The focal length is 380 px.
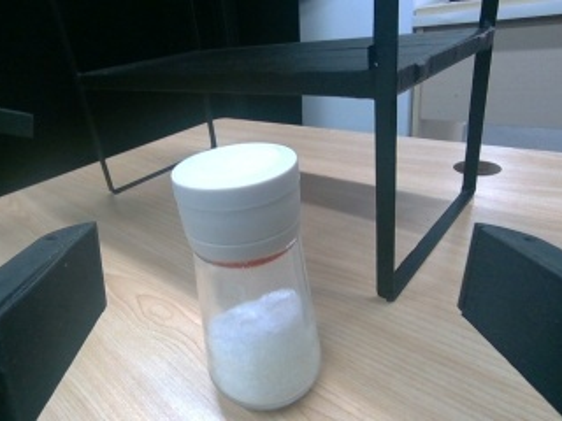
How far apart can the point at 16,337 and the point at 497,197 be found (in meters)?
0.419

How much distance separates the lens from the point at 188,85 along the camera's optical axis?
1.010 feet

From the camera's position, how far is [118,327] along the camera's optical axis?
0.876 feet

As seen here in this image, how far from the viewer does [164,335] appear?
0.257 m

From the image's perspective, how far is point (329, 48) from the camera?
13.24 inches

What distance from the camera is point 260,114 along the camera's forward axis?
1622mm

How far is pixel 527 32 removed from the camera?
1277 mm

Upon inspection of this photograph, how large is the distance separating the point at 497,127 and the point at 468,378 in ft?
4.832

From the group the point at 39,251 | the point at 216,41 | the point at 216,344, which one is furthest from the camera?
the point at 216,41

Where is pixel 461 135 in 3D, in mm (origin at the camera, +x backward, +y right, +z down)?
(-1540, 691, -289)

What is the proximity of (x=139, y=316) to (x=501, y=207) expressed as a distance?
1.099 ft

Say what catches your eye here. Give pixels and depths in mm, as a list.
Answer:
- white lid [239, 207]: 145 mm

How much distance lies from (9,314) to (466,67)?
5.302ft

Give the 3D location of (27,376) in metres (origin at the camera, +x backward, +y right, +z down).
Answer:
(-0.070, -0.050, 0.033)

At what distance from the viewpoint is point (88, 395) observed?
0.218m

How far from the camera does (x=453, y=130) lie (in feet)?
5.062

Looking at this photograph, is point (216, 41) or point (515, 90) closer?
point (515, 90)

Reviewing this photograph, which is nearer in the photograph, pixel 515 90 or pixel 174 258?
pixel 174 258
